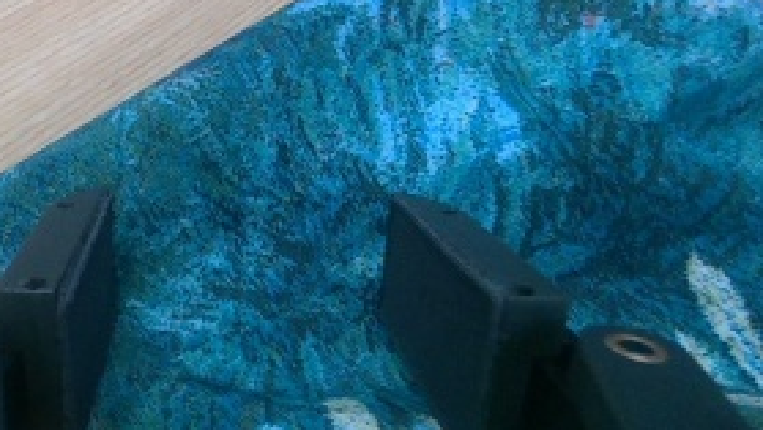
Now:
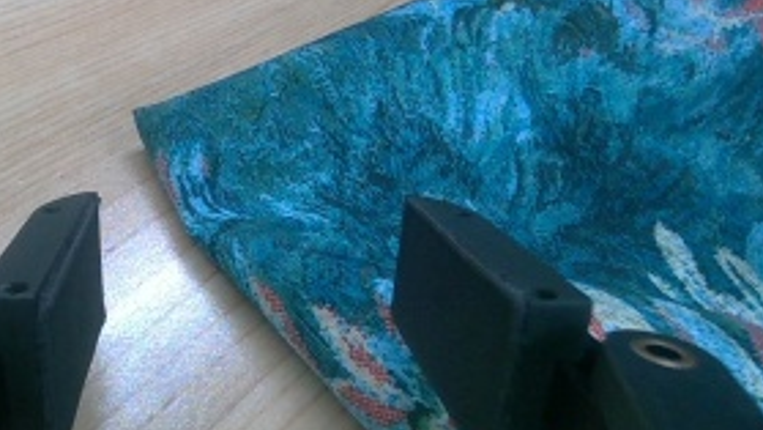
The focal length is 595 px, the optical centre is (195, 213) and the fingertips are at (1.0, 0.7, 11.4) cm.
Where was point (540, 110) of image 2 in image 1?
[532, 112]
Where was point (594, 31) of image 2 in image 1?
out of view
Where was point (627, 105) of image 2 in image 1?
[658, 93]
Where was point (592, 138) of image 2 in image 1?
[612, 145]
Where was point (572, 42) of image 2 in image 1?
[569, 8]
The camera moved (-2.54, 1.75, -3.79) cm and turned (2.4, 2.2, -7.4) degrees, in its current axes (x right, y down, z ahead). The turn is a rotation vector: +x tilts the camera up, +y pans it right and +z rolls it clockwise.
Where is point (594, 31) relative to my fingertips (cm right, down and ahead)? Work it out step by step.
Match in image 1: out of view, so can't triangulate
Depth ≈ 15.8 cm
Right of the camera = (x - centre x) * depth / focal length = (594 - 195) * 15.8 / 595 = 10.6 cm
Down from the camera = (y - centre y) * depth / focal length = (31 - 213) * 15.8 / 595 = -4.8 cm
From the fingertips = (right, down, depth) - fingertips = (10.6, -4.8, 15.8) - (1.0, 0.7, 11.4) = (9.6, -5.5, 4.4) cm
Between the fingers? no
